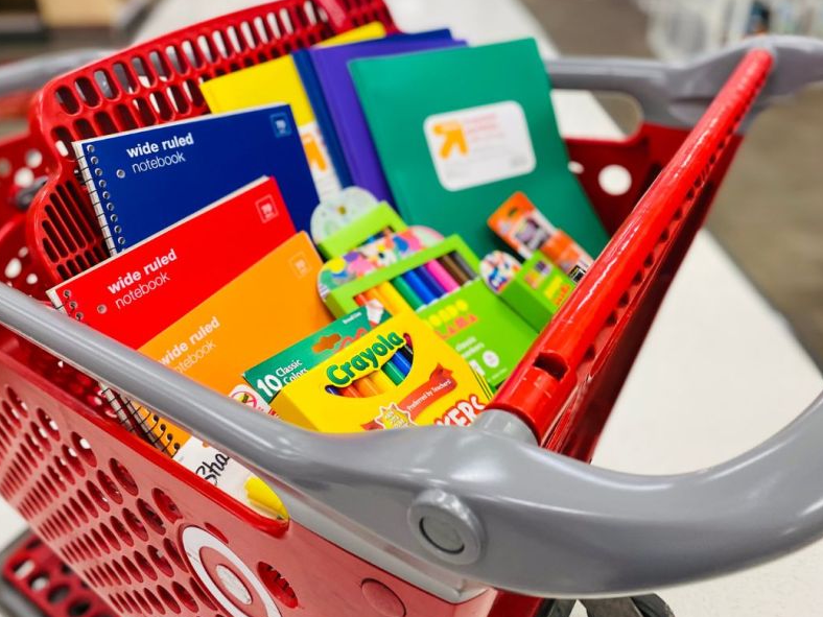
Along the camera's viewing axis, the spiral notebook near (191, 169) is 91.6 centimeters out.
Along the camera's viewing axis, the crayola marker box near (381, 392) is 81.3 centimeters out.
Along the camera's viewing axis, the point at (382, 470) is 59.4 centimeters out.
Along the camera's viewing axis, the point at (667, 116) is 109.6 centimeters out.
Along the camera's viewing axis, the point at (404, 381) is 81.8 centimeters out.
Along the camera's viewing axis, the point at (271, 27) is 104.2 centimeters out.
